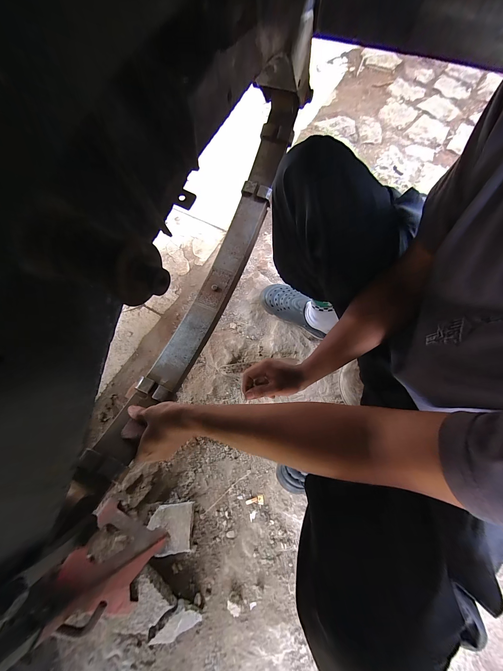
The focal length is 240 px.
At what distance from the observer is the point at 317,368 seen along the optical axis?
17.69 inches

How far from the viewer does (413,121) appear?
1029 millimetres

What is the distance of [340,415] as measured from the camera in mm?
273

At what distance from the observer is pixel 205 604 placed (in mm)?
555

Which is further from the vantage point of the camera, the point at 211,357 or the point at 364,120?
the point at 364,120

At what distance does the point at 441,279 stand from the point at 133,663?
0.966 meters

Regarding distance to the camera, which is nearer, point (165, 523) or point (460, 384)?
point (460, 384)

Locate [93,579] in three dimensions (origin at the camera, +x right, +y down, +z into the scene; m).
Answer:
(-0.285, 0.441, 0.426)

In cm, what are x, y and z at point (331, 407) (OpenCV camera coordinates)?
(10.0, 8.9, 29.3)

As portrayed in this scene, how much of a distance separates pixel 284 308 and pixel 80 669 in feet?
3.138

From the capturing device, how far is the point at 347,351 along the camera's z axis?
0.432 metres

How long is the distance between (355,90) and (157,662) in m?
2.120

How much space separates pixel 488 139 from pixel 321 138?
21.4 cm

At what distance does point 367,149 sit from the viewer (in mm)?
1003

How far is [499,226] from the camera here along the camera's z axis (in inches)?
8.25

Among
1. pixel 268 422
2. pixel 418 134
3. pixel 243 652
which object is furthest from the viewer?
pixel 418 134

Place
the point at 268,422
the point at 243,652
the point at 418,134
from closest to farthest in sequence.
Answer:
1. the point at 268,422
2. the point at 243,652
3. the point at 418,134

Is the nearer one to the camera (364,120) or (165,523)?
(165,523)

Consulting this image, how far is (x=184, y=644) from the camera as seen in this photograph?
0.534m

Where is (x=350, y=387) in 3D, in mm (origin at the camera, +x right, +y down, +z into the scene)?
(270, 142, 644)

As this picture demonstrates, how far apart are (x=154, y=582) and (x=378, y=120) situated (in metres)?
1.777

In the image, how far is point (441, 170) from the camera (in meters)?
0.923

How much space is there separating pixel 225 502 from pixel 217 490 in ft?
0.114
